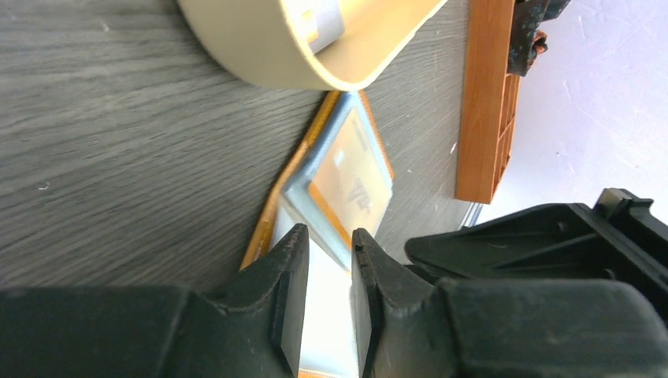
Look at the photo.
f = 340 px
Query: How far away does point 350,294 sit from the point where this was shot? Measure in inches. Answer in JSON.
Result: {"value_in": 8.6}
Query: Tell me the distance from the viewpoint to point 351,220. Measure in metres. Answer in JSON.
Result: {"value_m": 0.194}
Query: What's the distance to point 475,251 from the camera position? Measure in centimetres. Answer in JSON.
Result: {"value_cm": 15.4}
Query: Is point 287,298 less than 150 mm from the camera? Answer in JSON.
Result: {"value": true}
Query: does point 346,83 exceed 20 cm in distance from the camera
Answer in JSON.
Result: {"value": false}
